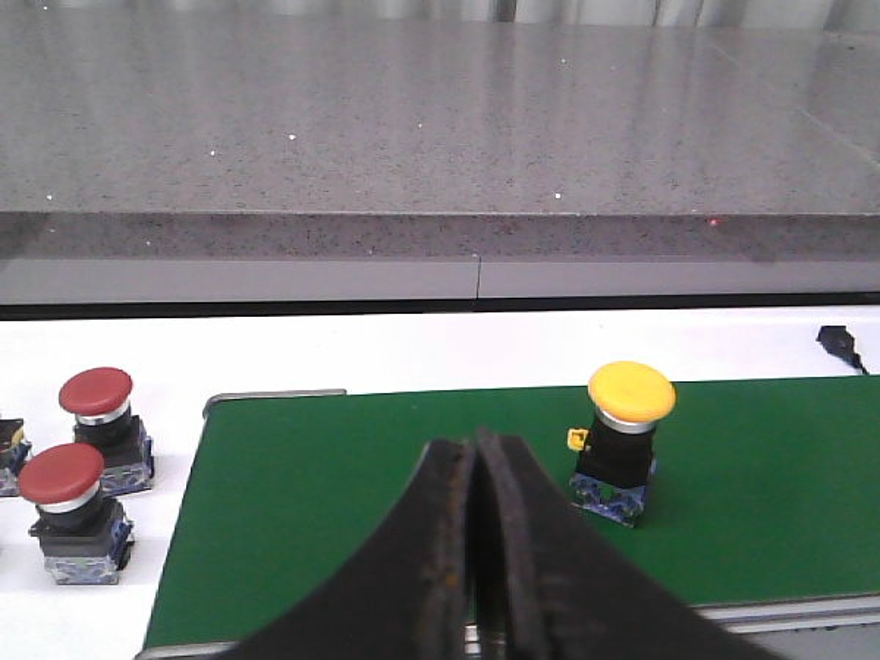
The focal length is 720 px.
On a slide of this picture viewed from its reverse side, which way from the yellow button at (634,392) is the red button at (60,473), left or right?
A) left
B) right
B
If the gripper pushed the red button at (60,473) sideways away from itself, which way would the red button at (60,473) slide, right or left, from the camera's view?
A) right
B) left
B
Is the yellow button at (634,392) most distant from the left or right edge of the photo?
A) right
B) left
B
